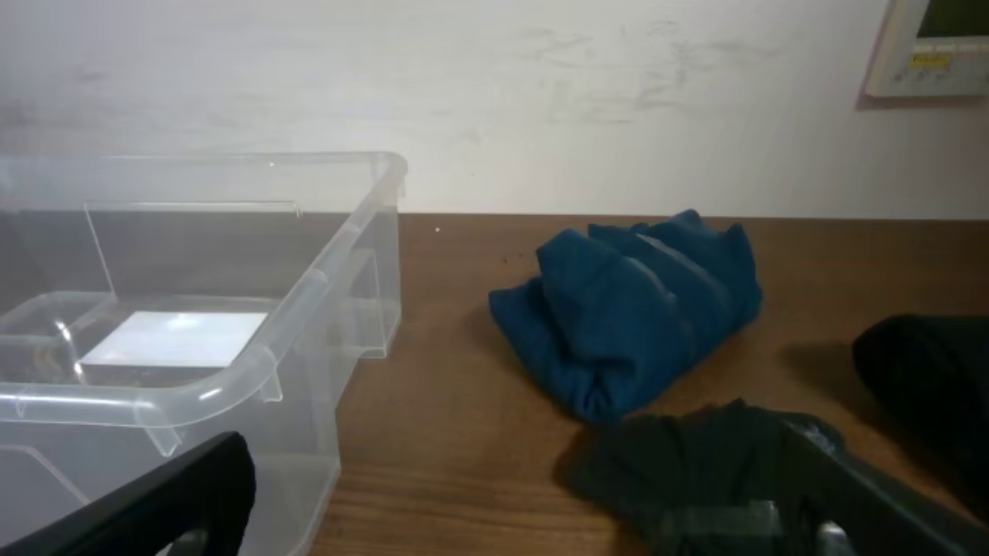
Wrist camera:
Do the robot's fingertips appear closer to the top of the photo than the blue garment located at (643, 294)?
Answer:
No
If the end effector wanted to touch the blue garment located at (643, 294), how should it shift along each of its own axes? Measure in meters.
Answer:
right by 0.093, down by 0.066, forward by 0.204
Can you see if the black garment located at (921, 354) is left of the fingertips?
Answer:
No
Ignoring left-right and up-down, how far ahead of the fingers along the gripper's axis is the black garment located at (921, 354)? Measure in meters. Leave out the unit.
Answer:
0.169
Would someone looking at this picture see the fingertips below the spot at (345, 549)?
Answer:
No
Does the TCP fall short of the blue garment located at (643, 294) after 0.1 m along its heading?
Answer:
Yes
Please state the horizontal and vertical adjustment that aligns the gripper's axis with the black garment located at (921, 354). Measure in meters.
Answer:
right by 0.245, down by 0.087
